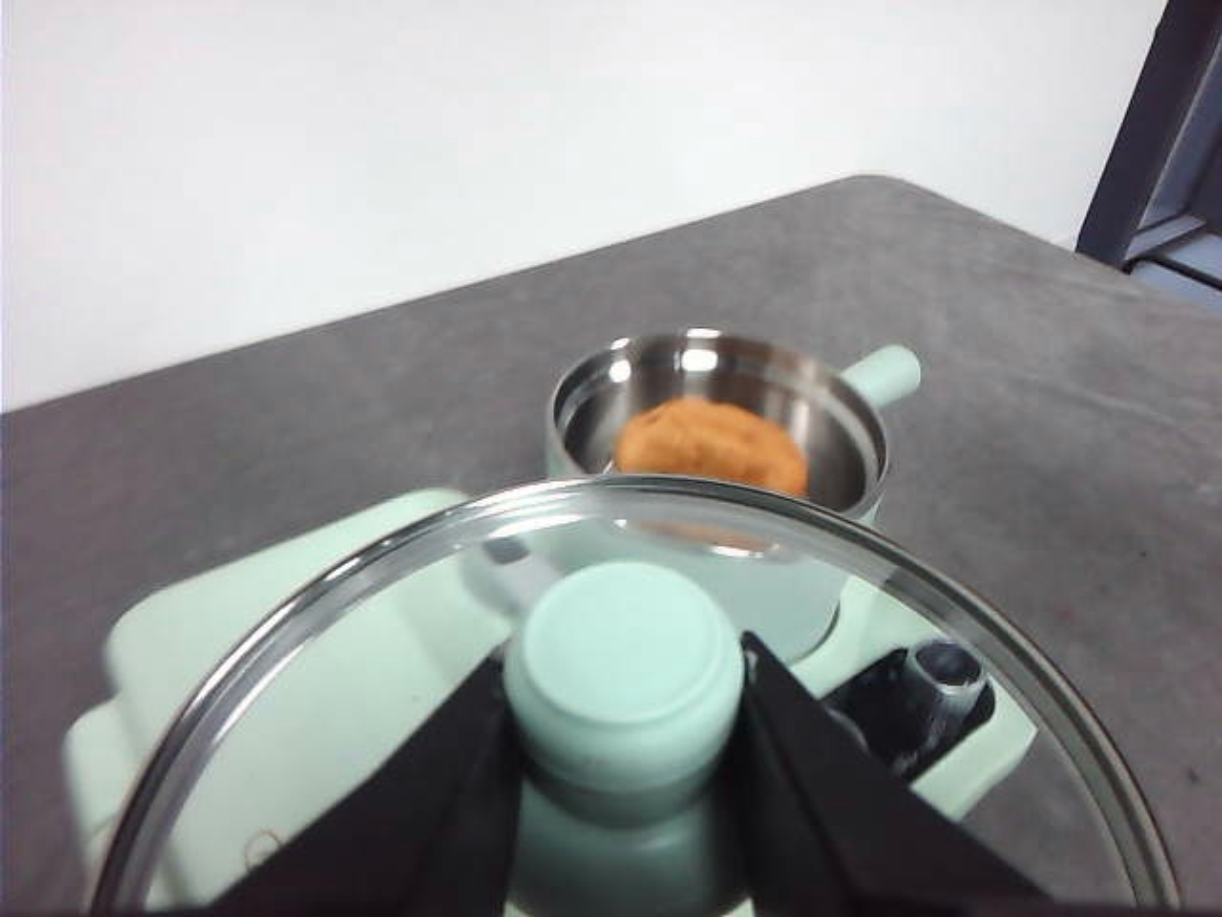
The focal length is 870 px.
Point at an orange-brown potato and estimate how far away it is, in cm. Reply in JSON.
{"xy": [697, 438], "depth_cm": 39.7}
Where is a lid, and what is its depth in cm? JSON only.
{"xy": [613, 591], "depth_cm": 11.4}
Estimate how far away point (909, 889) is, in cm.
6.7
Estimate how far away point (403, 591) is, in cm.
18.2
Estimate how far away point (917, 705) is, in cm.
38.2
